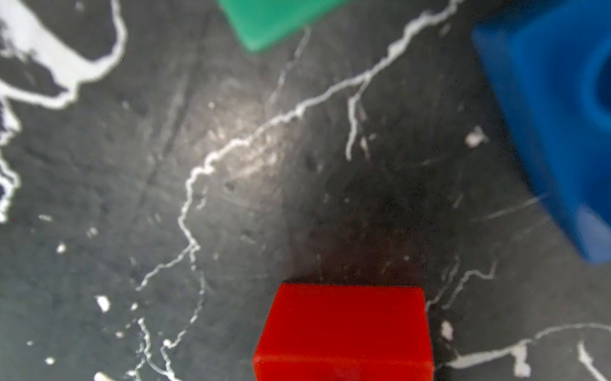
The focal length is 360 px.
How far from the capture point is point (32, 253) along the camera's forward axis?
0.09 meters

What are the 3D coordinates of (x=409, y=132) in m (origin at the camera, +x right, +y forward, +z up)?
(0.019, 0.061, 0.009)

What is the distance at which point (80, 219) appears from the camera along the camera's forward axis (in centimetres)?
8.3

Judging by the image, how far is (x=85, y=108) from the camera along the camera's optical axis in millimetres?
72

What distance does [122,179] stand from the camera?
0.252 ft

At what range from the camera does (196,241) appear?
0.08 metres

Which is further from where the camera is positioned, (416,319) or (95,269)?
(95,269)

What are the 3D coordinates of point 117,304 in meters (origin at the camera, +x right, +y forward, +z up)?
(-0.043, 0.092, -0.026)

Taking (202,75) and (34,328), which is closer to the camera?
(202,75)

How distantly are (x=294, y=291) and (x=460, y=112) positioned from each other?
4.7cm

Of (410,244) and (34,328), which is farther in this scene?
(34,328)

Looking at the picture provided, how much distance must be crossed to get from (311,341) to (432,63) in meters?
0.05

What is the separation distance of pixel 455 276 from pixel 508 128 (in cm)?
3.1

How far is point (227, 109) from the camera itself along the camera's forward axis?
2.62 inches

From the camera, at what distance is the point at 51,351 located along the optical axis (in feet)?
0.34

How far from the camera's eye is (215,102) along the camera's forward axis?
0.07 m

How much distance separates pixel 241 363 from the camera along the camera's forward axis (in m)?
0.09

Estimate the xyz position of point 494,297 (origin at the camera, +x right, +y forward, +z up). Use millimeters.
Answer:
(41, 72, -22)

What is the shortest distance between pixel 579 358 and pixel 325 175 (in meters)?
0.07

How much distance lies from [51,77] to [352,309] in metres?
0.07
